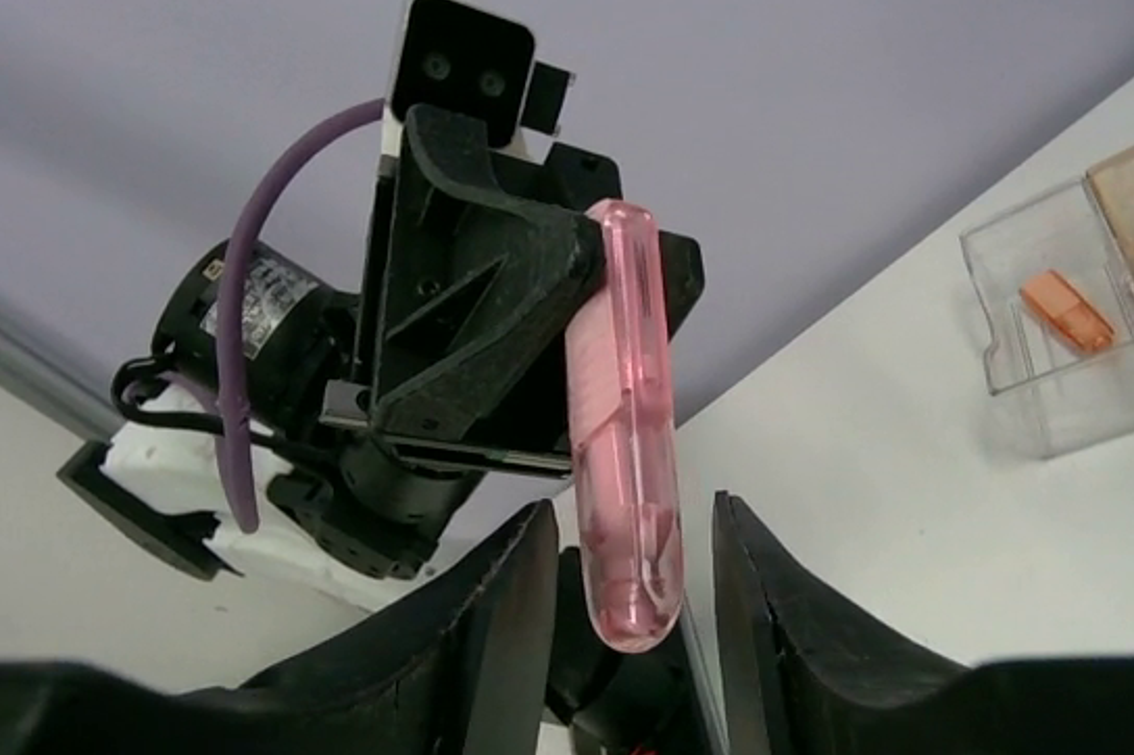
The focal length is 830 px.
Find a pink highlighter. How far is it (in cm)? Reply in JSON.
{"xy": [620, 372], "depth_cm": 14.7}
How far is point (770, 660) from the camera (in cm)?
7.9
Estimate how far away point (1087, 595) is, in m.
0.395
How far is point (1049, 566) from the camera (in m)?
0.417
